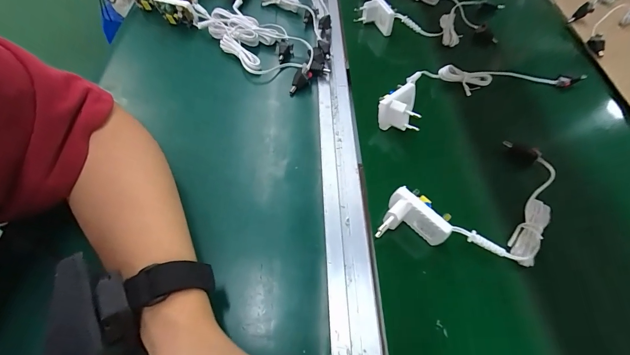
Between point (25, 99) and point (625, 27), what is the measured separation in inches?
32.46

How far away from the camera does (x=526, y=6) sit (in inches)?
31.35

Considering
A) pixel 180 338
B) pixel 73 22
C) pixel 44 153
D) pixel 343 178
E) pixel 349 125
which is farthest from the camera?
pixel 73 22

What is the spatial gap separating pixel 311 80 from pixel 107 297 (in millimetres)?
336

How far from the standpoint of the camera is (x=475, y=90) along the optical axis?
42.3 centimetres

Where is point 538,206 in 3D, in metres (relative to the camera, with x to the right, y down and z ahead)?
(0.227, 0.029, 0.311)

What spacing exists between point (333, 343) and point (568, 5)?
98.6cm

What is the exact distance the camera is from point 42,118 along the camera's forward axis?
0.223 meters

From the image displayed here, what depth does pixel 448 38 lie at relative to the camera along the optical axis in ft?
1.583

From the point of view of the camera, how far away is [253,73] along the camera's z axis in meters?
0.422

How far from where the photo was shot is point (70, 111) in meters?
0.240

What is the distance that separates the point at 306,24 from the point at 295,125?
0.722ft

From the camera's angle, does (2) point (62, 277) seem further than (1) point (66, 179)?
No

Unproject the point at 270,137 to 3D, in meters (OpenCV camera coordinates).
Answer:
(-0.052, -0.047, 0.356)

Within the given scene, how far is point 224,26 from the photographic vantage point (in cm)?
46.3

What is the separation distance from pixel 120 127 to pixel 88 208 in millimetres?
77

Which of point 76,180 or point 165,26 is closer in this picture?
point 76,180

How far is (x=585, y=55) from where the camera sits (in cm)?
50.1

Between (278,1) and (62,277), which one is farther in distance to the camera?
(278,1)

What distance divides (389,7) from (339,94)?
18.3cm

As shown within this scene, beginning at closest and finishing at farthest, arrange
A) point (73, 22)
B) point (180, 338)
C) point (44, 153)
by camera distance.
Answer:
1. point (180, 338)
2. point (44, 153)
3. point (73, 22)

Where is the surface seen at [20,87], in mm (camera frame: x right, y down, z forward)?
(-205, -63, 213)

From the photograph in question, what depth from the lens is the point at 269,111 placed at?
1.248 ft
